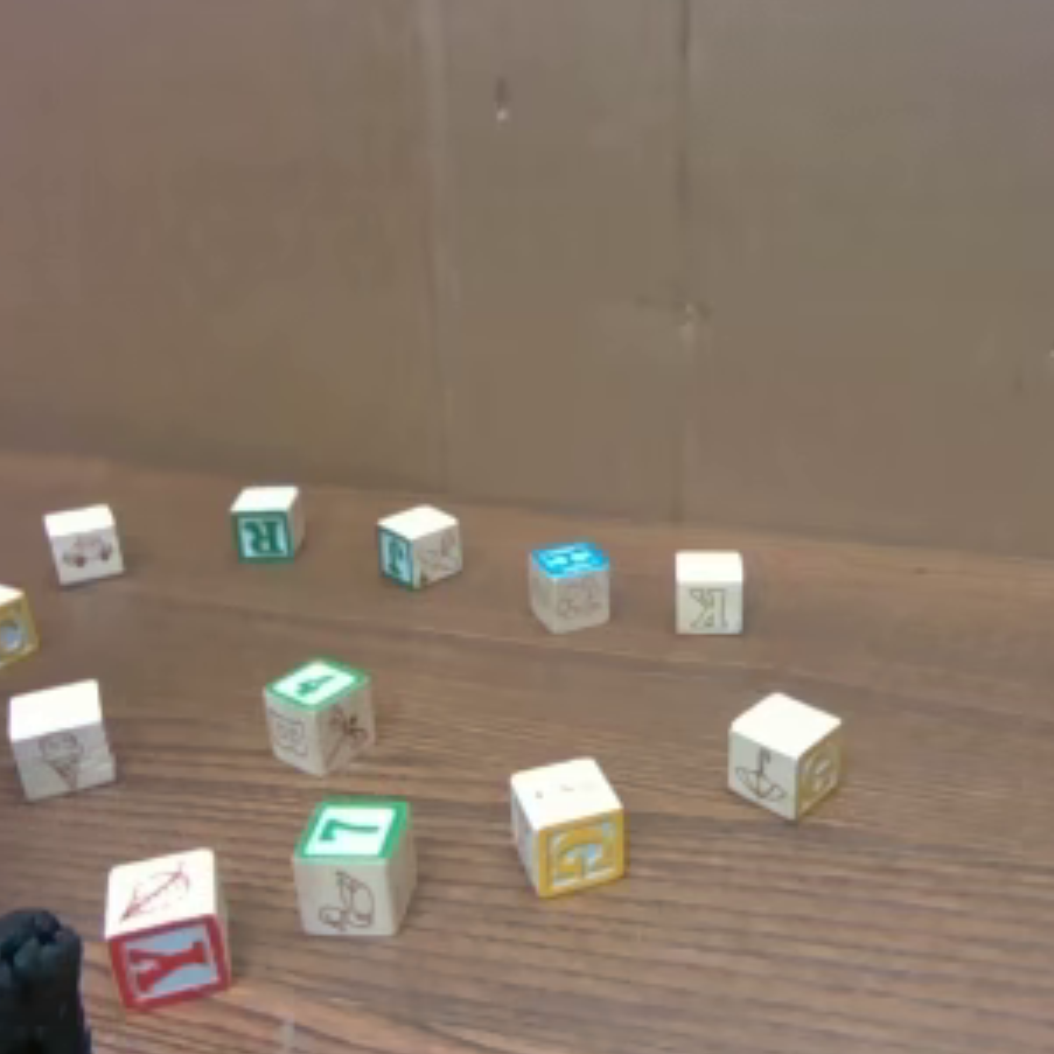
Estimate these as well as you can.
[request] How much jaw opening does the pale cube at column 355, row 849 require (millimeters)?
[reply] Around 36 mm across.
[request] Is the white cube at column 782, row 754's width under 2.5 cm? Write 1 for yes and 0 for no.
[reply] 0
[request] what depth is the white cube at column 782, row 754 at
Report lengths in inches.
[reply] Looks like 15.6 in.
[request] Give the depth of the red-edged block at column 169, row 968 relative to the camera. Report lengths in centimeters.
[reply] It's 32.2 cm away.
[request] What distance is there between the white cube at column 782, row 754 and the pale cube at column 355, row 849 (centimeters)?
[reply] It's about 14.5 cm.
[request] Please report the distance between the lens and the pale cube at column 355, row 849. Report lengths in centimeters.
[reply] Roughly 34.4 cm from the viewpoint.
